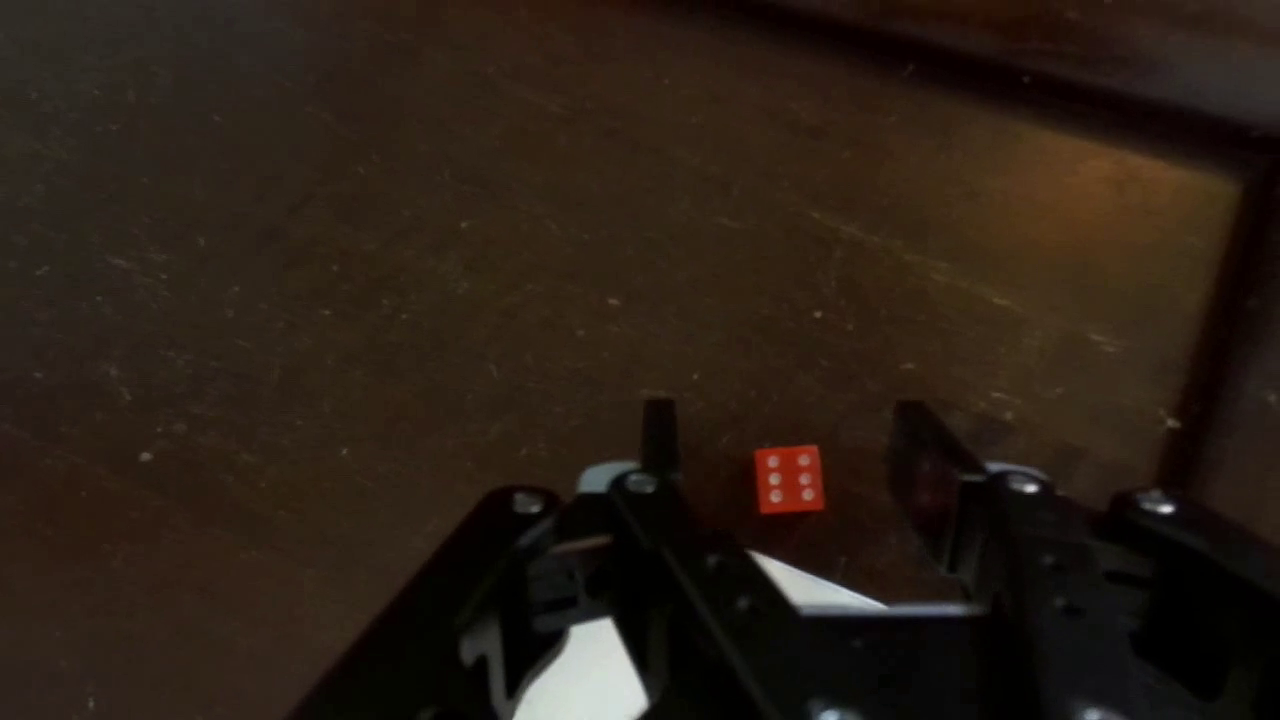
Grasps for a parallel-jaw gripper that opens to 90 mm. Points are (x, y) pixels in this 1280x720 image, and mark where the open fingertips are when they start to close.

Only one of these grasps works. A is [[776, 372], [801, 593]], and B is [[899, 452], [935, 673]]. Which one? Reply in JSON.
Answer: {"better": "A", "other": "misses"}

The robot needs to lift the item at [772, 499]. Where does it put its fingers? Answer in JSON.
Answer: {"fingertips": [[712, 481], [860, 480]]}

